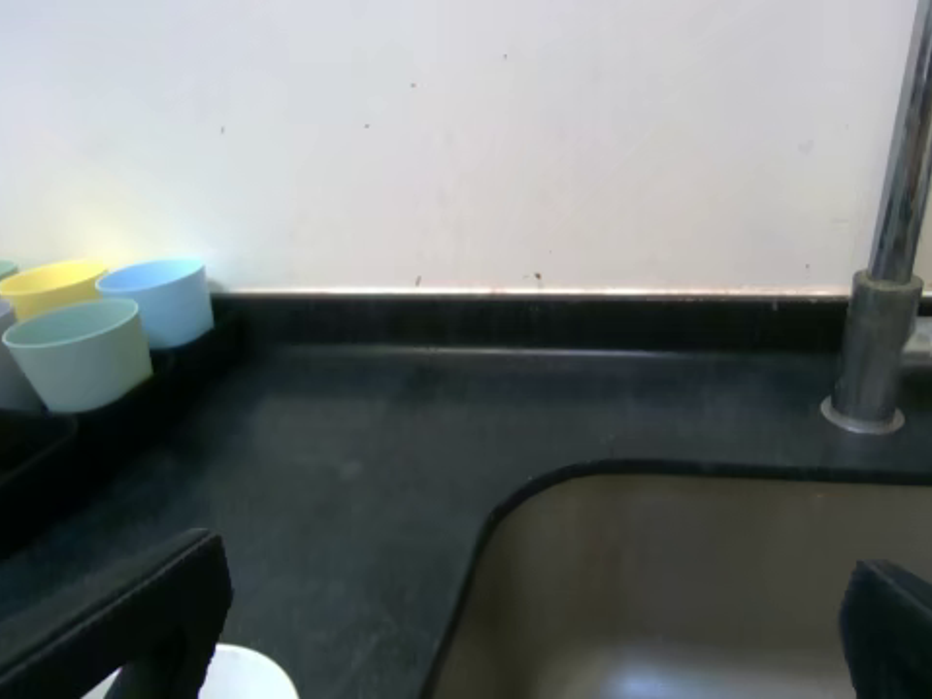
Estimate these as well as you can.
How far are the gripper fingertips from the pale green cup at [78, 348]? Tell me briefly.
About 40.0cm straight-line.
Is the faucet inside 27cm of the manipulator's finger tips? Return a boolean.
False
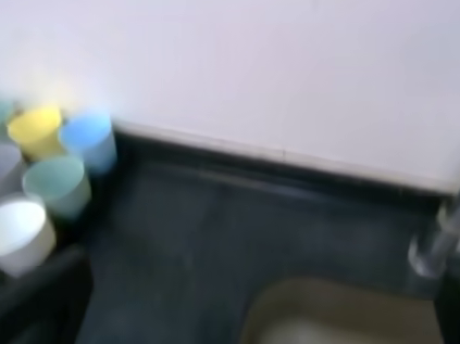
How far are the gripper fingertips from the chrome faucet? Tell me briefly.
About 39.2cm straight-line.
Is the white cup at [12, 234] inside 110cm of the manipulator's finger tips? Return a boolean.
True
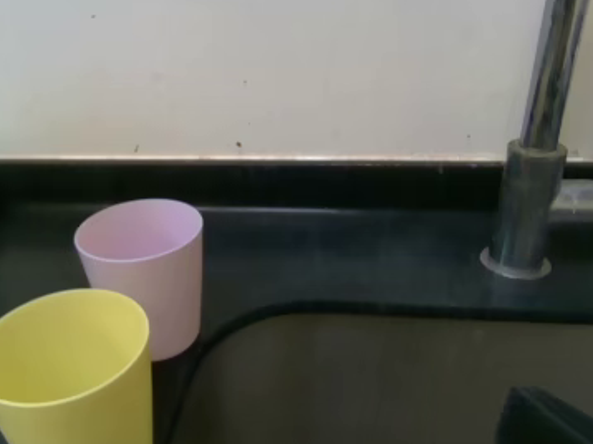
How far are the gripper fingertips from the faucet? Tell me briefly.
About 34.1cm straight-line.
